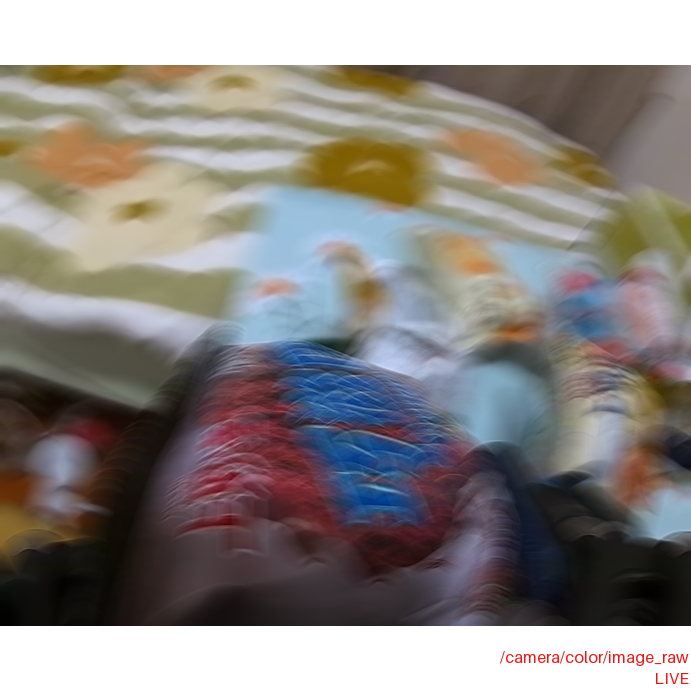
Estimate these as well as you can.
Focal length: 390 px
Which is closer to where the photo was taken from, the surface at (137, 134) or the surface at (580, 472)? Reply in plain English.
Looks like the surface at (580, 472).

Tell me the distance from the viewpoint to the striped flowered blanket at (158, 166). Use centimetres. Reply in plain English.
Close to 62.3 cm.

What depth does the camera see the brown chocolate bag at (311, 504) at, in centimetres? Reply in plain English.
Close to 6.9 cm.

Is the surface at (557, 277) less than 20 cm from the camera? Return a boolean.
false

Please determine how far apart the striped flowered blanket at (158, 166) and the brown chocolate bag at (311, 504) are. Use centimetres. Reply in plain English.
Roughly 74.8 cm in a straight line.

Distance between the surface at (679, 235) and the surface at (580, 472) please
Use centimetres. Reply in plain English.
Around 49.1 cm, point to point.

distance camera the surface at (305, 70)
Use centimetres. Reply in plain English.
Around 95.2 cm.

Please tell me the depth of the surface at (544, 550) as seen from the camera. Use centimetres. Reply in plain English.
It's 7.2 cm away.

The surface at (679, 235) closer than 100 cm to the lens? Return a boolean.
true

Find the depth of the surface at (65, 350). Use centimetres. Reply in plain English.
Looks like 52.3 cm.

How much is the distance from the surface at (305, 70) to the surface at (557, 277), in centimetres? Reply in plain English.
Somewhere around 105.2 cm.

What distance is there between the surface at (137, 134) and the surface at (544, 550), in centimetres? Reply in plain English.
Estimated: 94.3 cm.

